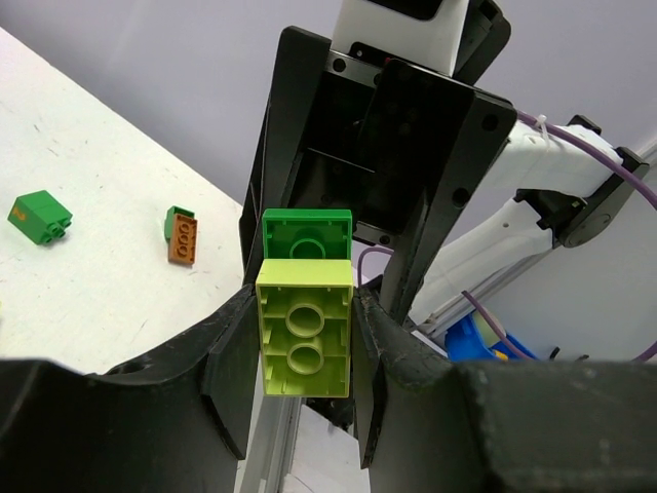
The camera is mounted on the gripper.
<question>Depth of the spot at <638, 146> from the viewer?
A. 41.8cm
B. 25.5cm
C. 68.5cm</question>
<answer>C.</answer>
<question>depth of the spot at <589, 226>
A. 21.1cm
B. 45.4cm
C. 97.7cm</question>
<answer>B.</answer>
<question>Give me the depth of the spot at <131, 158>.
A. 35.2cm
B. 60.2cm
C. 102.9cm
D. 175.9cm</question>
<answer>B.</answer>
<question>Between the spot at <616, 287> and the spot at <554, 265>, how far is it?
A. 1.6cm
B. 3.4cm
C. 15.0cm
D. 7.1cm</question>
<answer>C.</answer>
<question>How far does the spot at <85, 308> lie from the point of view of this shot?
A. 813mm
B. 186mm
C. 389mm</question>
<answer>C.</answer>
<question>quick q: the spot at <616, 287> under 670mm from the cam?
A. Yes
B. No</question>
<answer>B.</answer>
